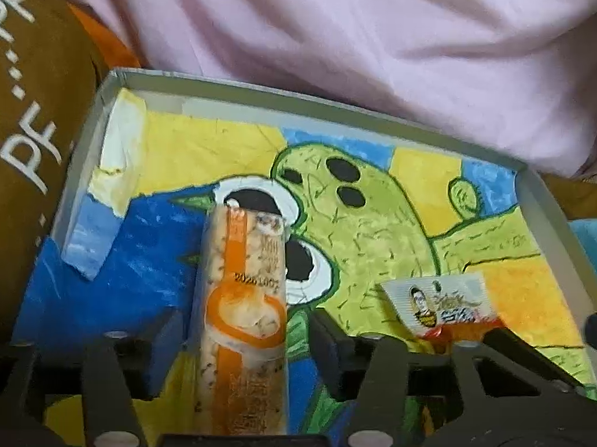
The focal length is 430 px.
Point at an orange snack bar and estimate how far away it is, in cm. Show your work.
Position in the image: (243, 323)
Opposite edges: (201, 318), (287, 321)
Size in the image = √((287 - 201)² + (321 - 318)²) = 86 px
Real size ≈ 3.5 cm
Depth = focal length · real size / size in the image = 430 · 3.5 / 86 = 17.5 cm
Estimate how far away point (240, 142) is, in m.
0.28
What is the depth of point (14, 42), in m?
0.15
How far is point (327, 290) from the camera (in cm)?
22.0
